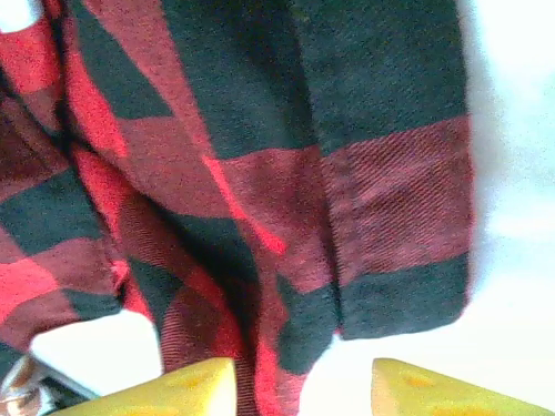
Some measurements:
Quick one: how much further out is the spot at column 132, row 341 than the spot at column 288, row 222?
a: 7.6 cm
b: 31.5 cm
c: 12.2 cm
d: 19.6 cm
d
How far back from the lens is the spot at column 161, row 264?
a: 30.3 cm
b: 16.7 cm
b
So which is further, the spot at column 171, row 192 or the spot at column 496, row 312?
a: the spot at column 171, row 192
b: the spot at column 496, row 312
a
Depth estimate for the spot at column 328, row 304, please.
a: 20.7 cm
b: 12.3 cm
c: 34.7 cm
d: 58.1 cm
b
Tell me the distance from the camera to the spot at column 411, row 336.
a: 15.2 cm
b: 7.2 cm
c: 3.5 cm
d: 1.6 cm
a
